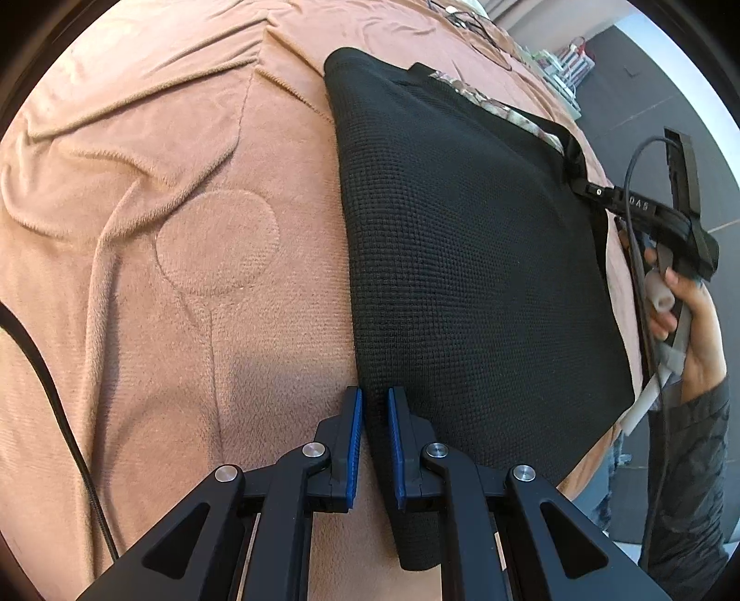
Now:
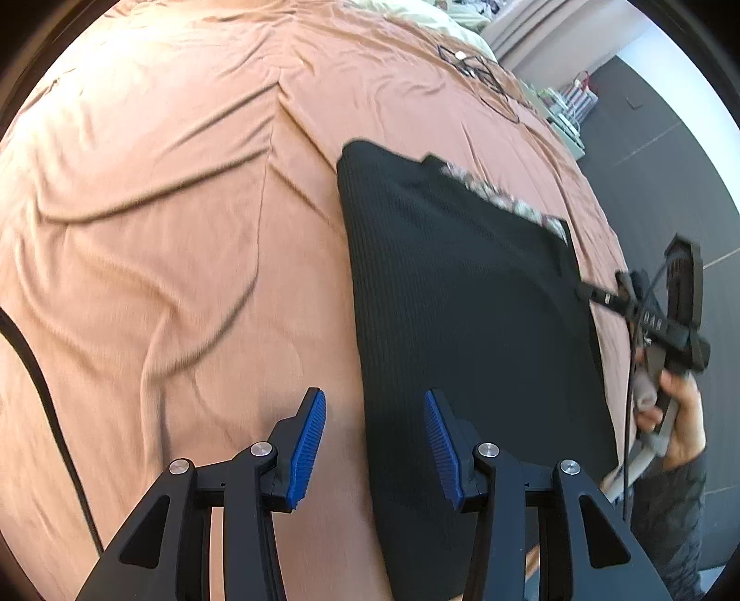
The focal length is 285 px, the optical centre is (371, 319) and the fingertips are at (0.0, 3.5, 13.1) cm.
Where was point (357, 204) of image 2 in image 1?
[345, 89]
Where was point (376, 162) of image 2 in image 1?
[363, 60]
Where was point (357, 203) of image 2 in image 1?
[344, 89]
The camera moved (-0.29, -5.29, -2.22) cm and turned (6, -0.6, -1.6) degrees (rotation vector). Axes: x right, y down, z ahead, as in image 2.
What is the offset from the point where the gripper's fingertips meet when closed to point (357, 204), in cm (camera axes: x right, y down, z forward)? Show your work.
Same point in image 1: (345, 89)
Lens distortion: too large to triangulate
Depth by eye ≈ 16.6 cm
Right of the camera ≈ -0.8 cm
Down from the camera ≈ -7.1 cm
Offset = (right, down, depth) − fingertips = (-0.8, -7.1, 16.6) − (0.0, 3.5, 13.1) = (-0.8, -10.6, 3.5) cm
Between the fingers? no
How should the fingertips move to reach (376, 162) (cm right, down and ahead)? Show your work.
Same point in image 1: (363, 60)
Lens distortion: too large to triangulate
Depth by eye ≈ 18.6 cm
Right of the camera ≈ 0.4 cm
Down from the camera ≈ -11.5 cm
Offset = (right, down, depth) − fingertips = (0.4, -11.5, 18.6) − (0.0, 3.5, 13.1) = (0.4, -15.0, 5.5) cm
Between the fingers? no
